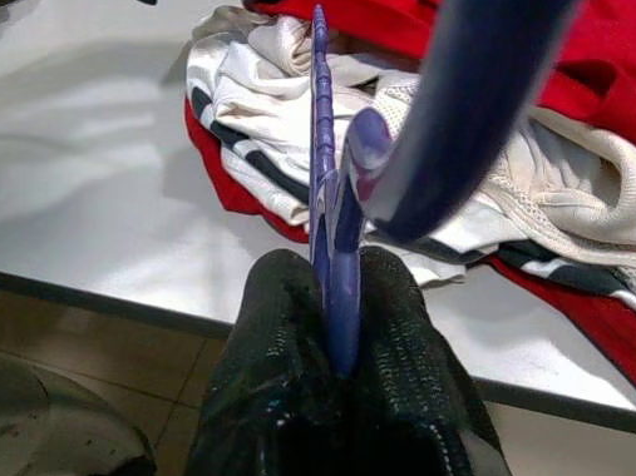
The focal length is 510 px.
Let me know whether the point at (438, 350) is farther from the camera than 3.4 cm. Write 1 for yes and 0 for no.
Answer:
1
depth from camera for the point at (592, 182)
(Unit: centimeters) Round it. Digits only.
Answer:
23
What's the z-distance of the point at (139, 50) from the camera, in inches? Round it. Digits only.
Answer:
16
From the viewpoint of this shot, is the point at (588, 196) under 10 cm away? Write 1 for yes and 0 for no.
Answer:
0
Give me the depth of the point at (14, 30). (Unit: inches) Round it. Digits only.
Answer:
17
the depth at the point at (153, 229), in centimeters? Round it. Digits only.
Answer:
27
